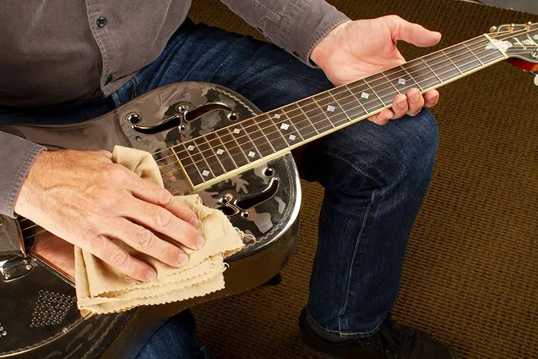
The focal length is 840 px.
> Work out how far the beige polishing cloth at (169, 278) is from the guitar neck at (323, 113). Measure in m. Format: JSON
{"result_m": 0.30}
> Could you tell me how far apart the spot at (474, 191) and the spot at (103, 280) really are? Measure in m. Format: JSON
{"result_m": 0.80}
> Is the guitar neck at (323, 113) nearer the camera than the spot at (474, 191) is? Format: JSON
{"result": true}
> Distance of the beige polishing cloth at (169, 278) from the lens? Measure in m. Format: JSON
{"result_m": 0.94}
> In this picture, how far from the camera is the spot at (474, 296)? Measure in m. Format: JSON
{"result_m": 1.37}
